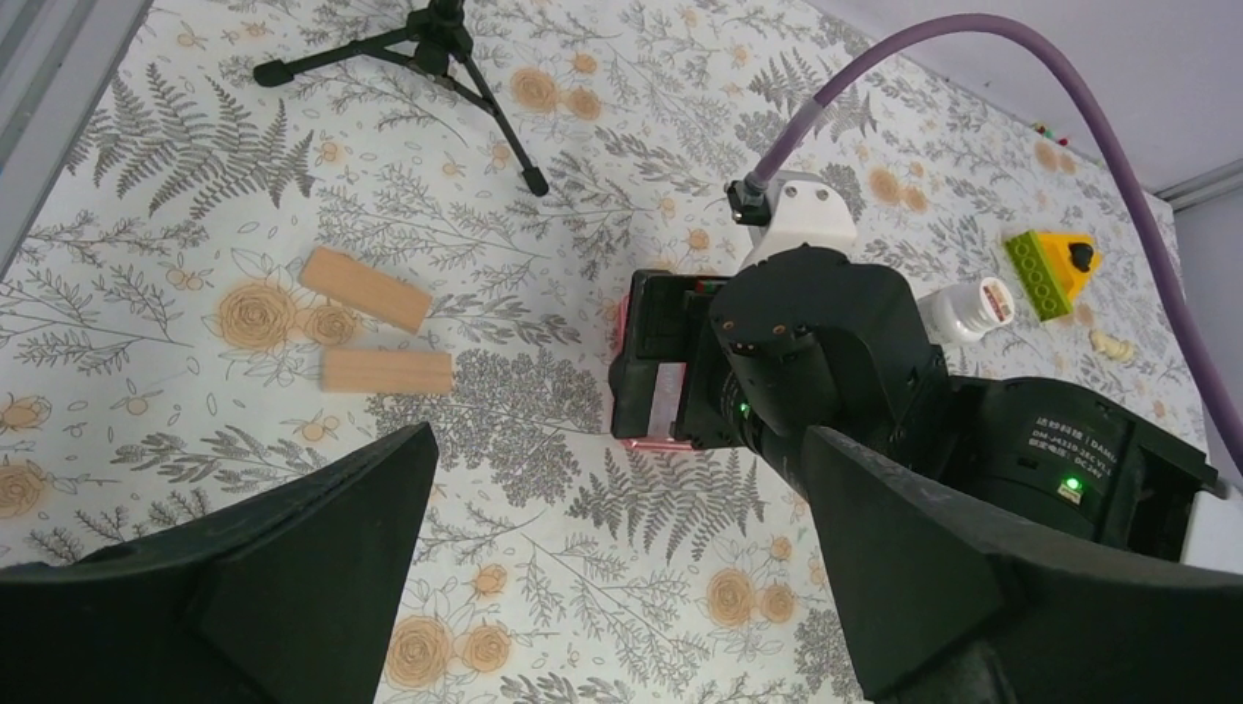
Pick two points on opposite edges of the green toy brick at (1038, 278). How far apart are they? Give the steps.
Actual size ≈ 9.4 cm
Edges: (1017, 236), (1057, 316)
Size in pixels = √((1057 - 1017)² + (316 - 236)²) = 89 px
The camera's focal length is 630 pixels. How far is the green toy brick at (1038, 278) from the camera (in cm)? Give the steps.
Distance = focal length · actual size / size in pixels = 630 · 9.4 / 89 = 66.5 cm
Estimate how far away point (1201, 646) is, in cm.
5.0
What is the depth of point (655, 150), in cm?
52.4
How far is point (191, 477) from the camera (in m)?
0.343
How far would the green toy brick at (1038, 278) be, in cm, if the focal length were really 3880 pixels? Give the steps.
Distance = focal length · actual size / size in pixels = 3880 · 9.4 / 89 = 409.8 cm
